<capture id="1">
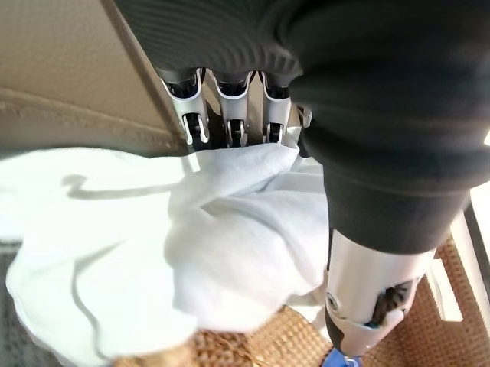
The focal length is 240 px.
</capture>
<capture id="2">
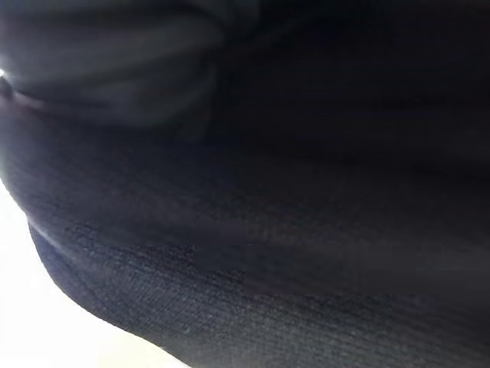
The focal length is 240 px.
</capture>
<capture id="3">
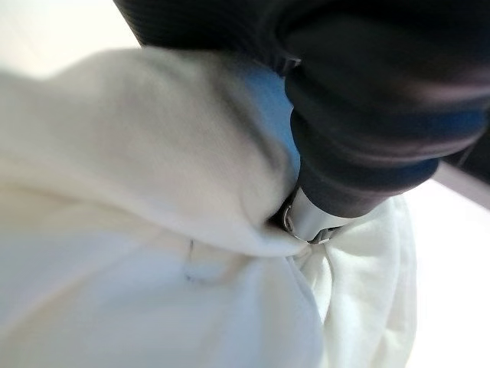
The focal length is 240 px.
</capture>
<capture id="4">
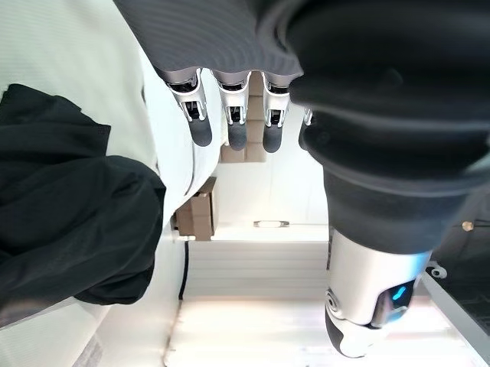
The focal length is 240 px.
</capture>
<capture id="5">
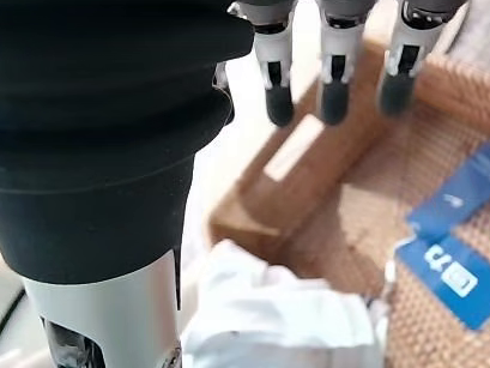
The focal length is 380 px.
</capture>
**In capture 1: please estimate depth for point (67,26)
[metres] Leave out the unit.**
0.091

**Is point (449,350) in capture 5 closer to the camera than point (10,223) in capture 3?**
no

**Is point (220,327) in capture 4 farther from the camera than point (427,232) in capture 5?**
yes

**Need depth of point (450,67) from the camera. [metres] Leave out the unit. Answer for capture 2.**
0.064

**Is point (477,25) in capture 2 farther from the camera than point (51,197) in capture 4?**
no

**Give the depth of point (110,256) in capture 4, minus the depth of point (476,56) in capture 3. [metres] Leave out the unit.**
0.259

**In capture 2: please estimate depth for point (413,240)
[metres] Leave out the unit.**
0.043

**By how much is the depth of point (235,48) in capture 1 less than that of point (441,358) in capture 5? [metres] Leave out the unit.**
0.190

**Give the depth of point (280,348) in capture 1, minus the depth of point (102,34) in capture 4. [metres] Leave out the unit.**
-0.129

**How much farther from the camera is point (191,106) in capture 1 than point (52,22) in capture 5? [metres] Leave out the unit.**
0.070

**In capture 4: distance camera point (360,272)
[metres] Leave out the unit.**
0.064

